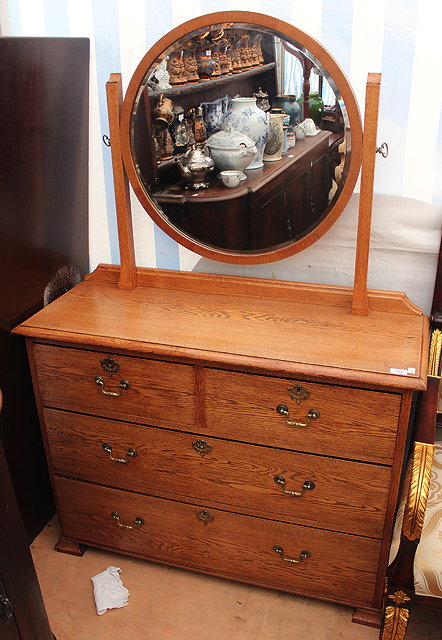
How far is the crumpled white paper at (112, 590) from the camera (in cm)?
197.5
